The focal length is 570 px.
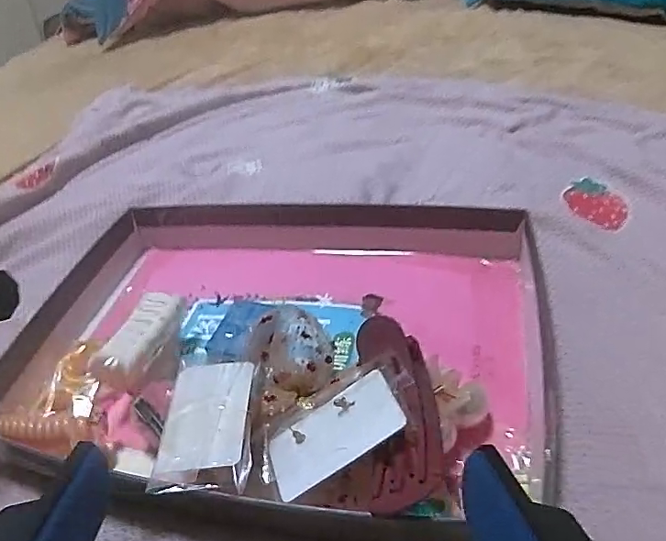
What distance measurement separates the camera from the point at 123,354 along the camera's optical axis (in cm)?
29.2

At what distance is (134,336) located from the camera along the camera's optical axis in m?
0.301

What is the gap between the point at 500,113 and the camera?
1.879 feet

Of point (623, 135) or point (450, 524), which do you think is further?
point (623, 135)

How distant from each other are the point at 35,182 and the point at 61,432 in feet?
1.234

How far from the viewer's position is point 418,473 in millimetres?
208

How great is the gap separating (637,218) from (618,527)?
264 millimetres

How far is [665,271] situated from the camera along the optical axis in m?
0.344

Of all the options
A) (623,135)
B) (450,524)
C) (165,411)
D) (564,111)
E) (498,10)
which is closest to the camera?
(450,524)

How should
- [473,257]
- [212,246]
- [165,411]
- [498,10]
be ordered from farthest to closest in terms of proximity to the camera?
[498,10] > [212,246] > [473,257] > [165,411]

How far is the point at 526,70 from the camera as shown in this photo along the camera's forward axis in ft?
2.338

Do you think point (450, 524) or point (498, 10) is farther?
point (498, 10)

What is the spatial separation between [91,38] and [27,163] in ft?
3.245

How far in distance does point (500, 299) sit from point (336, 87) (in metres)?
0.402

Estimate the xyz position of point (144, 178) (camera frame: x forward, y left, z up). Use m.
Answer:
(0.534, 0.186, 0.094)

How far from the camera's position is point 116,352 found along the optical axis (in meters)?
0.292

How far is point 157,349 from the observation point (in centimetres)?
30.7

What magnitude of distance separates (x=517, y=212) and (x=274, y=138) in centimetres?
29.3

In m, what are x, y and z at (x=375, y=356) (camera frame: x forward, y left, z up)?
(0.261, -0.020, -0.040)

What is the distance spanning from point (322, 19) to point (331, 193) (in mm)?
783

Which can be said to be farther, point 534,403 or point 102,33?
point 102,33

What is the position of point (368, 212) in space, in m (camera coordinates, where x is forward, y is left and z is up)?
(0.393, -0.025, 0.041)

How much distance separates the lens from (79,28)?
142.4 cm
